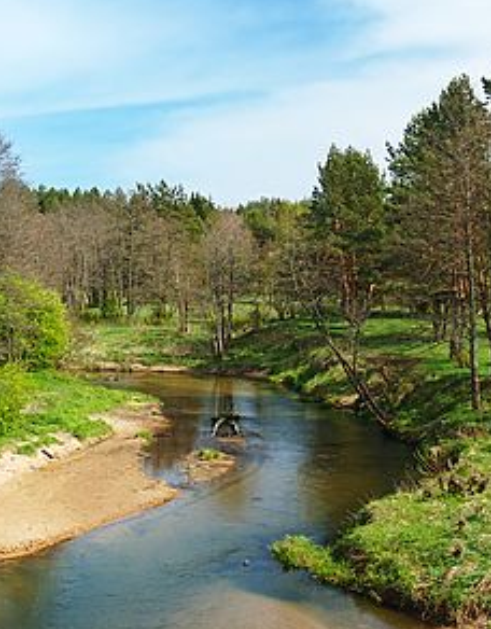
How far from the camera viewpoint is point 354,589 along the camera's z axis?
23.3m

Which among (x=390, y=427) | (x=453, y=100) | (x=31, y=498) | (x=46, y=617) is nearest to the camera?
(x=46, y=617)

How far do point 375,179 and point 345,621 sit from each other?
5003 centimetres

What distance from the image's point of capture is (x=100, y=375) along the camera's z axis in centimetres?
7021

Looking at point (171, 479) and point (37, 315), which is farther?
point (37, 315)

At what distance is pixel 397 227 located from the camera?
55.0 meters

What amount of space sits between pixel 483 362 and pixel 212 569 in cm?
2695

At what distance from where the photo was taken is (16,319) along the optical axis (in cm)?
5200

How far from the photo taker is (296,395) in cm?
5953

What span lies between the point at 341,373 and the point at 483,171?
72.3ft

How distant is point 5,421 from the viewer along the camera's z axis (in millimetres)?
39415

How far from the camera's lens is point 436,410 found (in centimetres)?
4270

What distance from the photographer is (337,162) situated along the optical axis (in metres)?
69.5

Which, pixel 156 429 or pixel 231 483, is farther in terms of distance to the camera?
pixel 156 429

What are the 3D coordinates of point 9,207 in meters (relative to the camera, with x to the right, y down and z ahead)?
(-14.30, -6.50, 58.23)

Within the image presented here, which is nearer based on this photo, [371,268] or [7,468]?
[7,468]

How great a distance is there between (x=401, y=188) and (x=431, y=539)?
134ft

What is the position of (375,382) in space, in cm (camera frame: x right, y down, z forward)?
(709, 367, 5142)

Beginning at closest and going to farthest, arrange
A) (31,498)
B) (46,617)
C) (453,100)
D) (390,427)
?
(46,617) → (31,498) → (390,427) → (453,100)

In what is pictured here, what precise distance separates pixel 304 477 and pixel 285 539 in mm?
8719

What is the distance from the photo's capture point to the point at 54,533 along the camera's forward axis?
28941 millimetres

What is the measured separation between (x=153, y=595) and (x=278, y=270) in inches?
1841

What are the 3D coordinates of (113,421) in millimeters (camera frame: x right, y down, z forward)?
(-6573, 5296, 47781)
